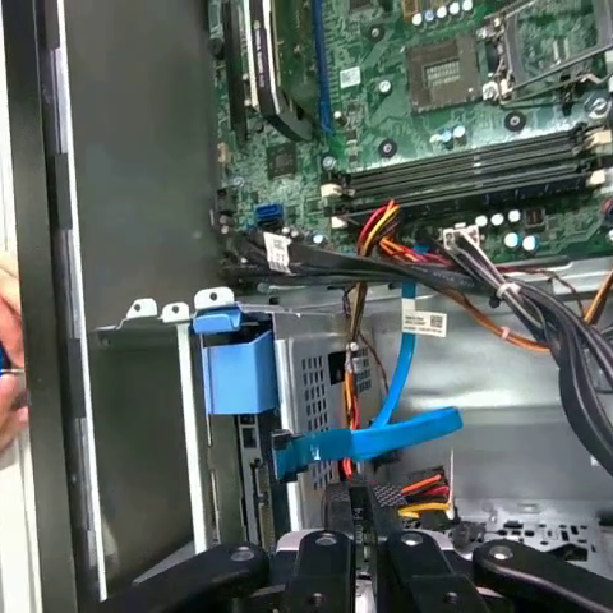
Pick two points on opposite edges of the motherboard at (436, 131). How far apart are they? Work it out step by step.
Real size ~ 24.5 cm
Endpoints: (217, 131), (612, 131)
Size in pixels = 612 - 217 = 395 px
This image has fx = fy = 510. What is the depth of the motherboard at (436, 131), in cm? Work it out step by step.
Depth = focal length * real size / size in pixels = 510 * 24.5 / 395 = 31.6 cm
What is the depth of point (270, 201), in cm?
34.0
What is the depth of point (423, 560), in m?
0.103
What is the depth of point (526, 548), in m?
0.110
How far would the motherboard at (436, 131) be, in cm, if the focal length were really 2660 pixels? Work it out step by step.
Depth = focal length * real size / size in pixels = 2660 * 24.5 / 395 = 165.0 cm
